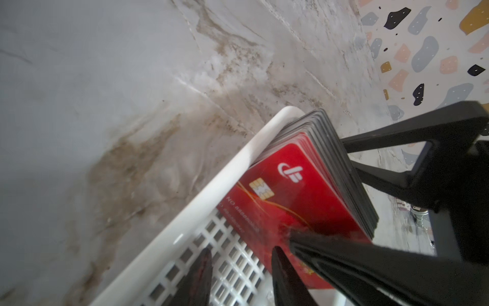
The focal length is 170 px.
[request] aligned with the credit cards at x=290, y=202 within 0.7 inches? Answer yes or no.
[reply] no
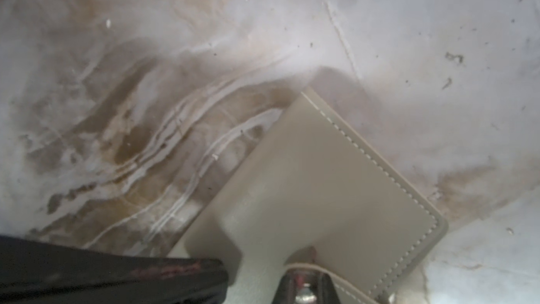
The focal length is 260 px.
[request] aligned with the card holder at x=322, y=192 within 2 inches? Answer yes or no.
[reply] yes
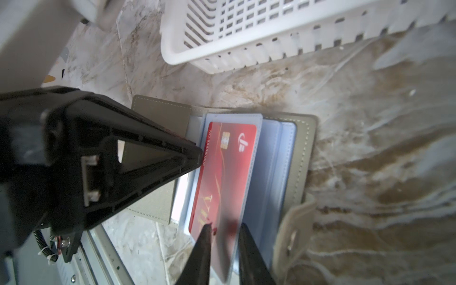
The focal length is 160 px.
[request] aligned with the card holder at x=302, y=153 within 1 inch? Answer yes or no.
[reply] no
